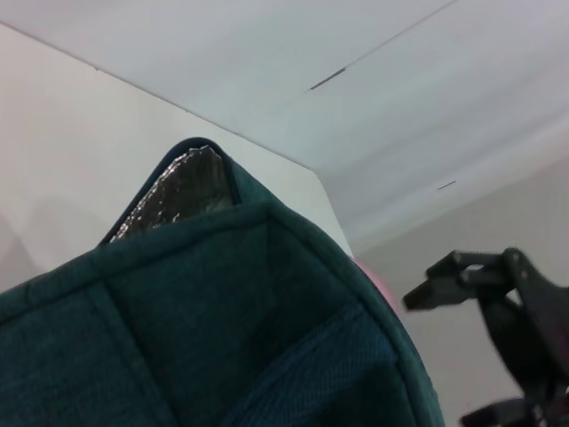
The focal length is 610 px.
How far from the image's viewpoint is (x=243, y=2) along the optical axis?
496 millimetres

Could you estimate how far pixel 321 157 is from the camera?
88.8 centimetres

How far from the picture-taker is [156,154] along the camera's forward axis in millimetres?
529

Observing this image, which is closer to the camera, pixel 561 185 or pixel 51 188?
pixel 51 188

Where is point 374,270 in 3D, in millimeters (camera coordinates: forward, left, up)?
(1746, -257, -164)

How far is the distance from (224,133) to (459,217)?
3.730 ft

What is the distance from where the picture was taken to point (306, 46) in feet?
1.948

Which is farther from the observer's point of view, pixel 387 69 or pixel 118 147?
pixel 387 69

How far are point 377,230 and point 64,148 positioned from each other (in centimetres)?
117.0

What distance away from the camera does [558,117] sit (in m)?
1.185

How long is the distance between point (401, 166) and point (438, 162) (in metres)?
0.106

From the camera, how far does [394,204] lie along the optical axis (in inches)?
52.40

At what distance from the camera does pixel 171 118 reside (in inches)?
22.97

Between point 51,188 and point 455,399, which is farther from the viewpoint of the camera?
point 455,399

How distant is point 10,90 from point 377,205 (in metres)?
0.961

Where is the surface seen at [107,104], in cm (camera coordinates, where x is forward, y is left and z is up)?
(49.4, 14.2, 8.7)

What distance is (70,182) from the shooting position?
408mm
